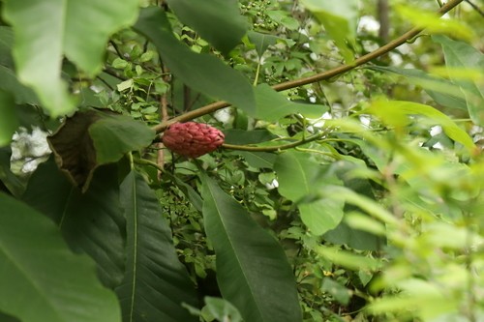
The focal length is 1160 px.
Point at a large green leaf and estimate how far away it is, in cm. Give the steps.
Position in the image: (84, 215)
Edges: (42, 163), (123, 274)
Size in the image = sqrt((123 - 42)**2 + (274 - 163)**2) = 137 px
Real size ~ 18.9 cm
Depth = focal length * real size / size in the image = 1160 * 18.9 / 137 = 160.0 cm
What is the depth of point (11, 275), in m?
1.377
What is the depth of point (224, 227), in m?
1.717
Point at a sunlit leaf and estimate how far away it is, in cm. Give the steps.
Position in the image: (198, 64)
Edges: (138, 19), (254, 109)
Size in the image = sqrt((254 - 138)**2 + (109 - 19)**2) = 147 px
Real size ~ 18.7 cm
Depth = focal length * real size / size in the image = 1160 * 18.7 / 147 = 147.6 cm
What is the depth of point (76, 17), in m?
1.189
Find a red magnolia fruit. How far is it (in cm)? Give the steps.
Position in the image: (192, 138)
Edges: (163, 138), (223, 139)
Size in the image = sqrt((223 - 163)**2 + (139 - 138)**2) = 60 px
Real size ~ 8.8 cm
Depth = focal length * real size / size in the image = 1160 * 8.8 / 60 = 170.1 cm
